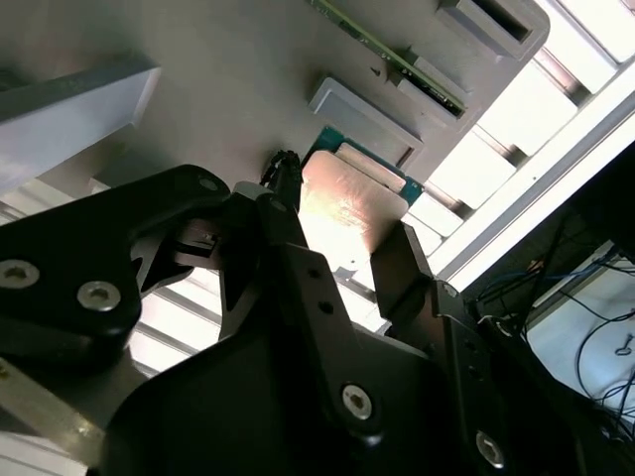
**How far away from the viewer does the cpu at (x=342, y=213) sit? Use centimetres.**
I'd estimate 15.0 centimetres.

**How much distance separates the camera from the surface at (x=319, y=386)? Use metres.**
About 0.065 metres.

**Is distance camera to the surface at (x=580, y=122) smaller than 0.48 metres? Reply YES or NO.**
YES

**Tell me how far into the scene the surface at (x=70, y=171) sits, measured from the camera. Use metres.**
I'd estimate 0.213 metres.

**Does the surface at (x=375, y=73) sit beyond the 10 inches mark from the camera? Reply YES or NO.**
NO

